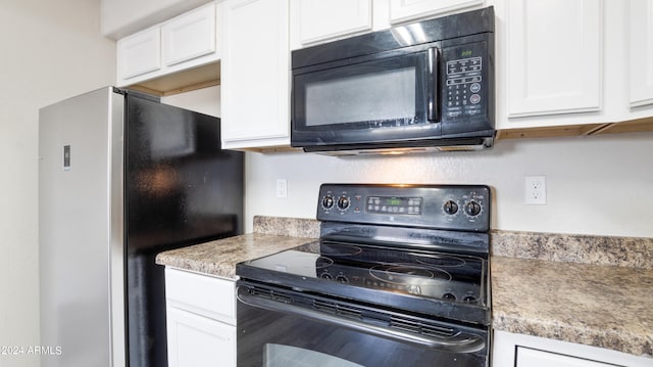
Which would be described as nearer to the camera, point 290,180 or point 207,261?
point 207,261

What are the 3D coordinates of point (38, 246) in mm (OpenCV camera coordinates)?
(-1584, 348, 1687)

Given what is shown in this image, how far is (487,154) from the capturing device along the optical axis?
1310 mm

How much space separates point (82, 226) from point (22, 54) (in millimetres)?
1083

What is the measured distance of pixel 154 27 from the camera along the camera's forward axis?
1796 millimetres

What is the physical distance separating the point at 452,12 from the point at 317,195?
1019 mm

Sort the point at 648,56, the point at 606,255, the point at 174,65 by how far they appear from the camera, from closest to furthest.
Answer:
the point at 648,56 → the point at 606,255 → the point at 174,65

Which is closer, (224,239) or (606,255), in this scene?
(606,255)

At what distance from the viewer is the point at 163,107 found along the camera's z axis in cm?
144

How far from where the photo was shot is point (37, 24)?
1.71 meters

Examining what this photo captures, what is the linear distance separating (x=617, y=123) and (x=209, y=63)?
1687mm

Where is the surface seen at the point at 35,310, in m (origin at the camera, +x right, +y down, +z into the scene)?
(-1.60, 0.70, 1.69)

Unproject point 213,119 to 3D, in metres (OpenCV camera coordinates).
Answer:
(-0.63, -0.36, 1.72)

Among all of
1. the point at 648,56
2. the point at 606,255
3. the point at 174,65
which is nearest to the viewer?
the point at 648,56

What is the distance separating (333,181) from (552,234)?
973 millimetres

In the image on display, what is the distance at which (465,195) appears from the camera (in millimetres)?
1265

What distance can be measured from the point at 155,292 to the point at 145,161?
60cm

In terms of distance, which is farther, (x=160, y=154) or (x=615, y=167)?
(x=160, y=154)

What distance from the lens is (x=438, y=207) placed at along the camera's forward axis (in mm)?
1294

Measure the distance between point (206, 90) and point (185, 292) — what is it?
52.8 inches

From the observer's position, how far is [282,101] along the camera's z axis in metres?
1.35

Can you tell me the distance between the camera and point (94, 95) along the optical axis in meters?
1.30

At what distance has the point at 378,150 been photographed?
129cm
